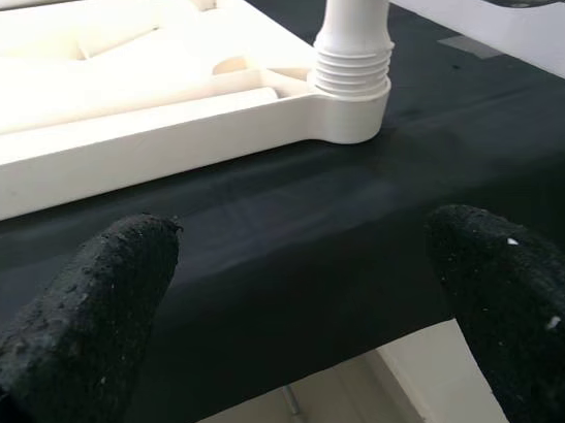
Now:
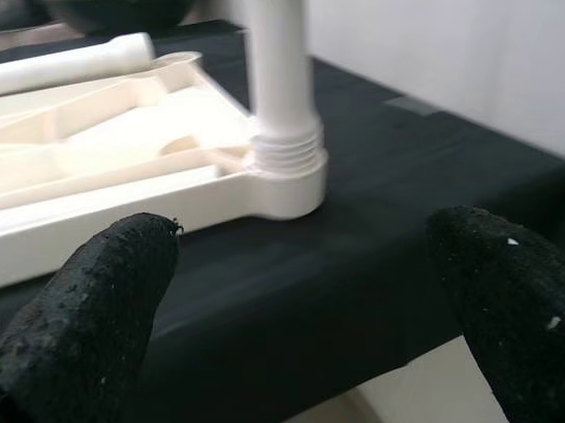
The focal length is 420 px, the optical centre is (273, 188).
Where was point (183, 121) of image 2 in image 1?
[225, 43]
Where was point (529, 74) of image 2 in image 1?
out of view
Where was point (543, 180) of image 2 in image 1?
out of view
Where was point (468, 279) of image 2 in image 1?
on the gripper
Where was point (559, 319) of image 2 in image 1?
on the gripper
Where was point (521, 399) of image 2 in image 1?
on the gripper
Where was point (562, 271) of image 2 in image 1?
on the gripper
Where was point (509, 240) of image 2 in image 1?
on the gripper
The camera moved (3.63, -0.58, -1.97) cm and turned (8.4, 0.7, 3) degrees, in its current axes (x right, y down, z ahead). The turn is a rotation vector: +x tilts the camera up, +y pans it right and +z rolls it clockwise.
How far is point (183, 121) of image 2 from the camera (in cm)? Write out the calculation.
Same point in image 1: (225, 43)
Lens distortion: small
With the camera's turn undone = (225, 43) rotated by (-8.4, -0.7, -3) degrees = (216, 112)
Parallax in x = 216 - 183 = 33 px
Pixels from centre = 216 - 273 = -57 px
Depth = (focal length * move right - pixels from centre * move ahead) / parallax = (420 * 3.63 - (-57) * (-1.97)) / 33 = (1524.6 - 112.29) / 33 = 1412.31 / 33 = 42.8 cm
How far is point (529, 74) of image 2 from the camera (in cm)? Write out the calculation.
Same point in image 1: out of view, so can't triangulate
Depth ≈ 38.4 cm
